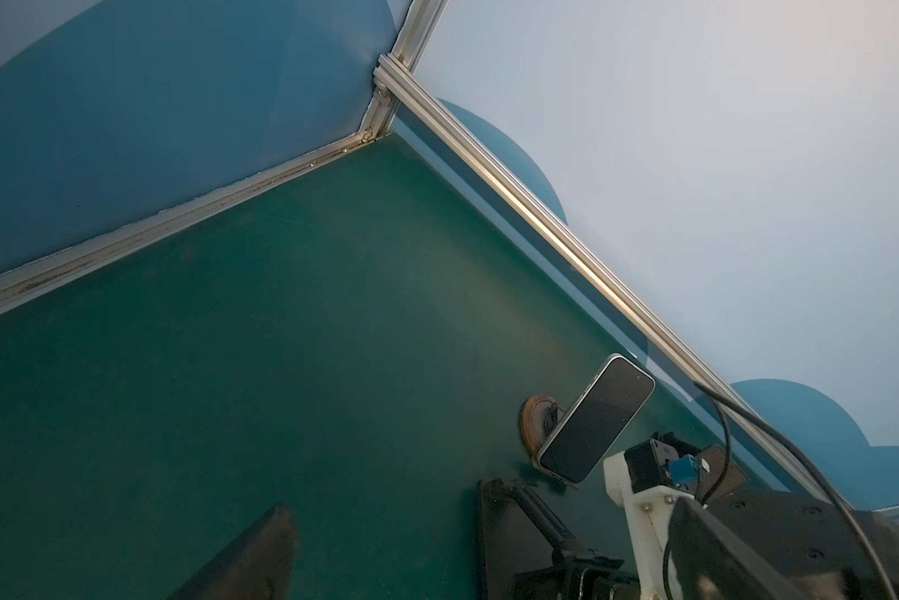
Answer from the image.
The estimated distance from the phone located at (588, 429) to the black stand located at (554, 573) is 15.4 cm.
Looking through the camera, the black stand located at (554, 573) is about 26.8 cm away.
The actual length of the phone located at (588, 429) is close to 14.3 cm.
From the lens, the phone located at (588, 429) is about 40.1 cm away.
